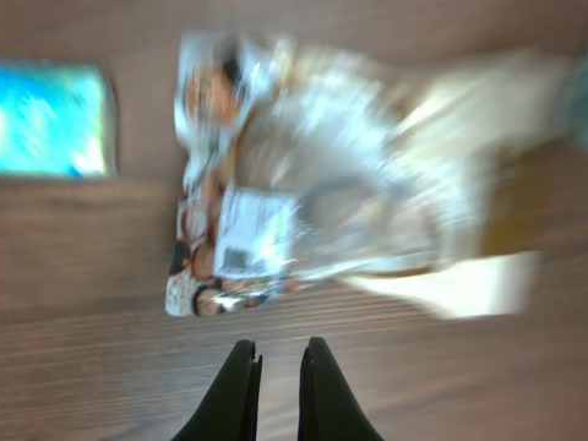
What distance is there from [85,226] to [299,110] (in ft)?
0.466

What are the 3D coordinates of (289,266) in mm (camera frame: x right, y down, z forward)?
(-3, 26, 223)

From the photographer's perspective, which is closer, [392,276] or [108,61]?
[108,61]

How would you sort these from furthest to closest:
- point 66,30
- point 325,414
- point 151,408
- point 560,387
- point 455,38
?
point 560,387, point 151,408, point 455,38, point 66,30, point 325,414

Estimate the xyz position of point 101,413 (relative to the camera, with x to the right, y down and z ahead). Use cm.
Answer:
(-12.8, 12.8, 25.3)

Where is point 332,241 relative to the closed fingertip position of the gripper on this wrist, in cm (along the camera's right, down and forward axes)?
(3.0, -2.2, 13.2)

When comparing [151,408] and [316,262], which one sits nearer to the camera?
[316,262]

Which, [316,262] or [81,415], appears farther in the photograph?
[81,415]

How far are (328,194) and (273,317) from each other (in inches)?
3.47

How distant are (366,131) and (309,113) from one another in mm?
35

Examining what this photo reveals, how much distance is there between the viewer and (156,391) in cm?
25.5

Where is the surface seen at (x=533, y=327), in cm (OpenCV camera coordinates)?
(16.3, 7.3, 28.3)

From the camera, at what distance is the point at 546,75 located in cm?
24.6

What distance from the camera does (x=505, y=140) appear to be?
0.825 feet

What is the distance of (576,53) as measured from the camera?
24.6cm

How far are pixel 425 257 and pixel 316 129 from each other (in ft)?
0.357

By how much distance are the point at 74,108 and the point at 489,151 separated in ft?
0.772

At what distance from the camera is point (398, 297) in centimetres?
26.4

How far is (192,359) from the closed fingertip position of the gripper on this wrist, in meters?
0.178

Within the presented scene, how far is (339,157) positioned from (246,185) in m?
0.055

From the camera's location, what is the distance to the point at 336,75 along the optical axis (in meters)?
0.227

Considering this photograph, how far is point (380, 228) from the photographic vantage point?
24.1cm

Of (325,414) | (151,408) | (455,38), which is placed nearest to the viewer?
(325,414)

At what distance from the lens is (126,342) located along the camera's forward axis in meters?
0.245

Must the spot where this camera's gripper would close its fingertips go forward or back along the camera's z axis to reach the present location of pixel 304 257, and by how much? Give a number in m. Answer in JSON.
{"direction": "forward", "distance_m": 0.131}

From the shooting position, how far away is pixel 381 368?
0.898 feet

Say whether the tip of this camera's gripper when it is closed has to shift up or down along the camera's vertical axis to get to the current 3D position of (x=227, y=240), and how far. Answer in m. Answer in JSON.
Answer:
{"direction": "up", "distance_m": 0.023}
